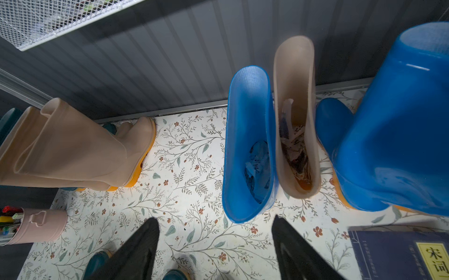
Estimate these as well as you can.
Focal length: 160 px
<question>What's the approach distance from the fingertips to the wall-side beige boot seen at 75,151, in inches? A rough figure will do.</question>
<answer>Moving straight along its axis, the tool tip reaches the level of the wall-side beige boot seen at 75,151 after 9 inches.</answer>
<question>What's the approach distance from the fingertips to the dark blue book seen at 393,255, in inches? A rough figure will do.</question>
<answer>Moving straight along its axis, the tool tip reaches the level of the dark blue book seen at 393,255 after 4 inches.</answer>
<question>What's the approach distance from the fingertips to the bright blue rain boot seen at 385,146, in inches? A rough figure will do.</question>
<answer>Moving straight along its axis, the tool tip reaches the level of the bright blue rain boot seen at 385,146 after 5 inches.</answer>
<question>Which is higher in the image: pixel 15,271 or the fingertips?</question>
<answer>The fingertips are higher in the image.</answer>
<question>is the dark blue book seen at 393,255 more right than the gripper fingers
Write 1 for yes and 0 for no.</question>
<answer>1</answer>
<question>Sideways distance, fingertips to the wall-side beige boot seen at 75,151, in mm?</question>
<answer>The left-right offset of the wall-side beige boot seen at 75,151 with respect to the end effector is 321 millimetres to the left.</answer>
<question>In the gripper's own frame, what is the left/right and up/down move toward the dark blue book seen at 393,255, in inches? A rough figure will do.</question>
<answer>The sideways and vertical offset from the gripper's axis to the dark blue book seen at 393,255 is 12 inches to the right and 8 inches down.</answer>
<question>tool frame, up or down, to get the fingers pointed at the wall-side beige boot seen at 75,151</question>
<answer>To aim directly at the wall-side beige boot seen at 75,151, the end effector must shift, in its own frame, down.</answer>
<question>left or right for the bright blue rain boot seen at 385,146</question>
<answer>To center on the bright blue rain boot seen at 385,146, the arm must translate right.</answer>
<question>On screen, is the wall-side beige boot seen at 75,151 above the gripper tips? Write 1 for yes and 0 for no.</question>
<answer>1.</answer>
